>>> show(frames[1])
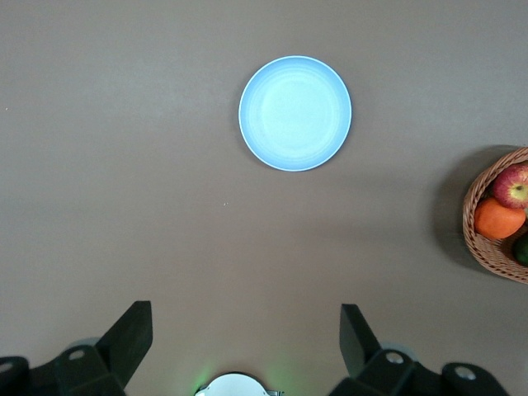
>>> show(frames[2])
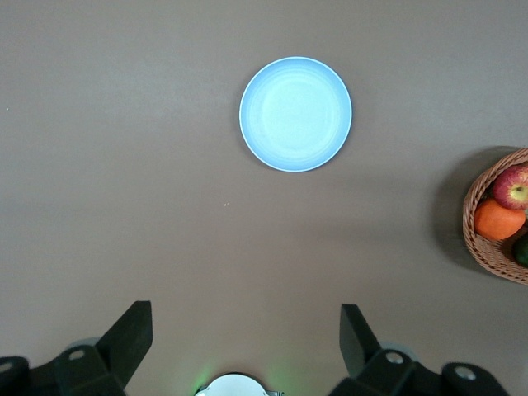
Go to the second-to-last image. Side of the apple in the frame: right.
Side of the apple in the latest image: right.
